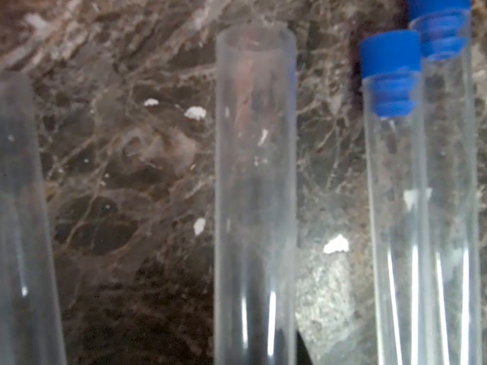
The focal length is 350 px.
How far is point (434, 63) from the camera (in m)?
0.104
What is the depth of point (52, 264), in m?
0.089
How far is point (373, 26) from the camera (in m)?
0.104
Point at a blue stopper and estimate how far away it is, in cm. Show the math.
Pixel: (390, 50)
Edge pixels: (362, 75), (417, 72)
Size in the image = √((417 - 362)² + (75 - 72)²) = 55 px
Physical size ≈ 1.4 cm
Distance from the camera = focal length · physical size / size in the image = 350 · 1.4 / 55 = 8.9 cm
